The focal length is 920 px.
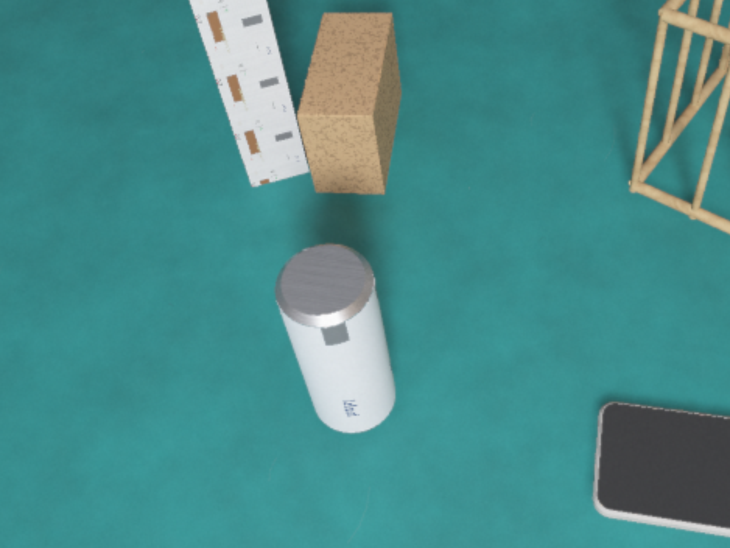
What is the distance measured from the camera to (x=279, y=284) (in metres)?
0.485

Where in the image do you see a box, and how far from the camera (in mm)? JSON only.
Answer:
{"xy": [350, 103], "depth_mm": 627}

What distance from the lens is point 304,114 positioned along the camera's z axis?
24.66 inches

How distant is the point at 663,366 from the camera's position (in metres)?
0.578

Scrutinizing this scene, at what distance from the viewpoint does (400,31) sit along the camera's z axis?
2.588ft

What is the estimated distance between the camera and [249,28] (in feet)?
1.926

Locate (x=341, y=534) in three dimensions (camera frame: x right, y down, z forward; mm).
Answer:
(-14, 152, 541)

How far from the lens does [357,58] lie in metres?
0.653

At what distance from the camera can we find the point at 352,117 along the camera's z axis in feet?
2.038

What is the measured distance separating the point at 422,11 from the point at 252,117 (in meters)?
0.234

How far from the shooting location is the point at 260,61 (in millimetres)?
610

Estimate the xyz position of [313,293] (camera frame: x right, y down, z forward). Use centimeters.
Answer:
(-2.7, 1.0, 47.8)
